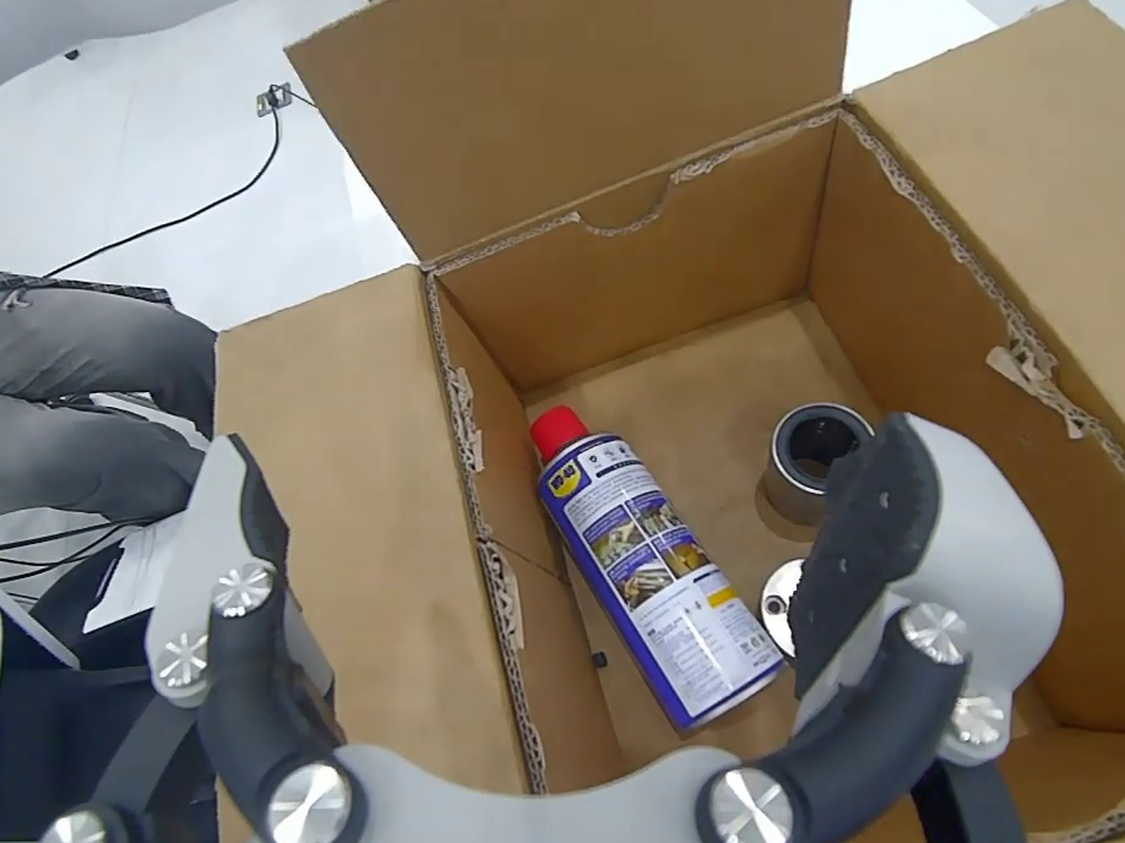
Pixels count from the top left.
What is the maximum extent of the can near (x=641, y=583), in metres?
Somewhere around 0.197 metres.

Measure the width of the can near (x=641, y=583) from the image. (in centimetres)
About 6.4 centimetres.

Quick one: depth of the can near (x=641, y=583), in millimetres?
Close to 303 millimetres.

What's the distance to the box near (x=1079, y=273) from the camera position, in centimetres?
Somewhere near 21.0 centimetres.

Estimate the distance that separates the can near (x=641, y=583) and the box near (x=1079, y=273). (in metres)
Just about 0.231 metres.

